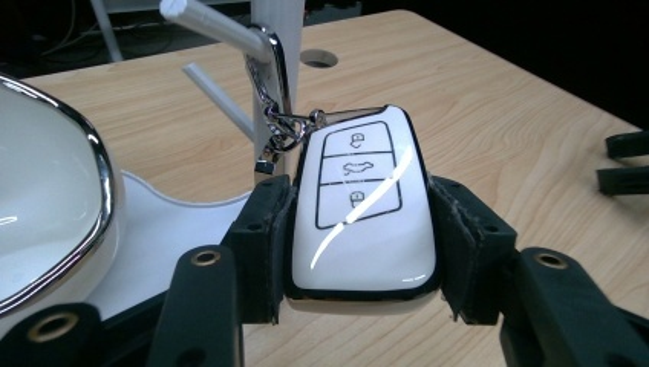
the white peg @ (218, 25) distance from lens = 4 inches.
farther of pixel (449, 116) and the white key fob @ (363, 208) = Pixel (449, 116).
proximity winner pixel (83, 75) vs pixel (417, 334) = Pixel (417, 334).
